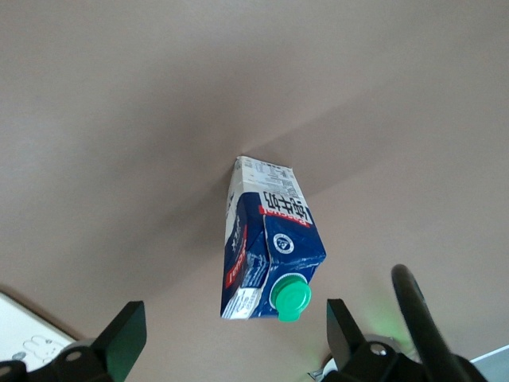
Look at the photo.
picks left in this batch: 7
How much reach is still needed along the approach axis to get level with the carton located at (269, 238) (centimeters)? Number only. 8.2
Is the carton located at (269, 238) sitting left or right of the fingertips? right
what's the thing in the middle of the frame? It's a drink carton with a screw cap.
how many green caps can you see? There is one green cap.
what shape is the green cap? The green cap is round.
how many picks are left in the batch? 7 picks
